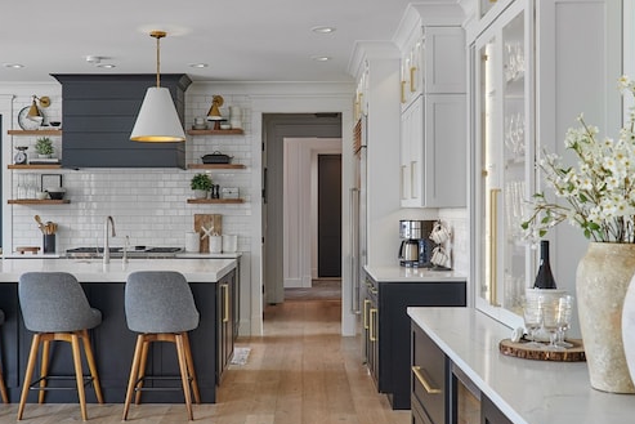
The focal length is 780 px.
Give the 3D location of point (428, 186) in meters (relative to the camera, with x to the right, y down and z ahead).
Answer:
(0.75, -0.18, 5.32)

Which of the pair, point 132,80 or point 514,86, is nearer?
point 514,86

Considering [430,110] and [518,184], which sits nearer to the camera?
[518,184]

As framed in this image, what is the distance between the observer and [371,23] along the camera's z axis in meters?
5.70

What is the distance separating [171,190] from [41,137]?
1468 millimetres

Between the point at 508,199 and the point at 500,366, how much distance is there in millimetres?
863

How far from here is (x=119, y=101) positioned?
7709 mm

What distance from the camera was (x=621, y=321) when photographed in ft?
5.83

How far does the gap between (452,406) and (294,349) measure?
4832mm

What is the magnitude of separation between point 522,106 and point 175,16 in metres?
3.40

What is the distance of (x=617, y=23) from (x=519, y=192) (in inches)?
24.6

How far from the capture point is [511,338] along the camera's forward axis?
241 centimetres

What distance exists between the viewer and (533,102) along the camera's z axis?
2.53m

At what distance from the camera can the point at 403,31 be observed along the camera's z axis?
5.85 m

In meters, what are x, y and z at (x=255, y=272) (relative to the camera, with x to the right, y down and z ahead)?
(-0.65, 0.64, 8.23)

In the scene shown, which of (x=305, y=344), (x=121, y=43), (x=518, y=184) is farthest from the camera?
(x=305, y=344)

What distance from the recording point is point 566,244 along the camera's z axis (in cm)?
253

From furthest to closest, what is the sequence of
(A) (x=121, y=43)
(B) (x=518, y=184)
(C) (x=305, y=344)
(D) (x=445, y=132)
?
(C) (x=305, y=344) → (A) (x=121, y=43) → (D) (x=445, y=132) → (B) (x=518, y=184)

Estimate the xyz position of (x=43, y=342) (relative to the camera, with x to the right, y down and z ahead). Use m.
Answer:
(-1.74, 0.83, 4.96)

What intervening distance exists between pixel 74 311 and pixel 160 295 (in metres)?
0.53

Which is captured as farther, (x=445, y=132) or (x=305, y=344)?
(x=305, y=344)

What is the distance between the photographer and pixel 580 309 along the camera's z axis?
1945 mm

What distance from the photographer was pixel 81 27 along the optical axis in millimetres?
5767
